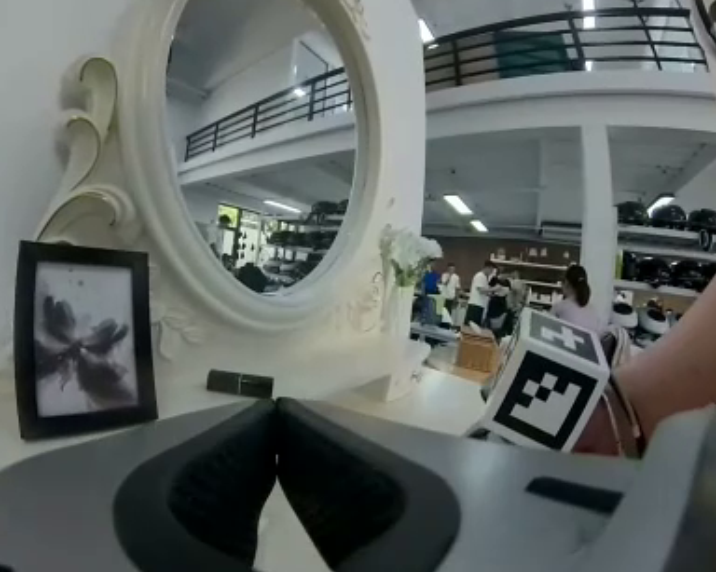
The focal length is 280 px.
Operator: For this image, is the camera closer to the spot at (183, 399) or not, when compared with the spot at (519, 245)? Yes or no?
Robot: Yes.
Operator: What's the as-the-crow-flies distance from the spot at (157, 272) to the spot at (312, 379)?
Robot: 24.6 centimetres.
Operator: Estimate the true distance between the spot at (405, 284) and the spot at (183, 399).
Robot: 62.3 centimetres.
Operator: Camera-to-spot at (405, 284) range?
Robot: 77.6 centimetres.
Operator: Say whether the spot at (157, 272) is located less than 10 centimetres from the camera that shot this. Yes or no?
Robot: No.
Operator: In this photo, does the spot at (396, 250) lie less than 200 centimetres from the point the shot was taken from? Yes or no?
Robot: Yes.
Operator: Which sits closer to the camera, the spot at (401, 261) or the spot at (312, 379), in this frame?
Robot: The spot at (312, 379).
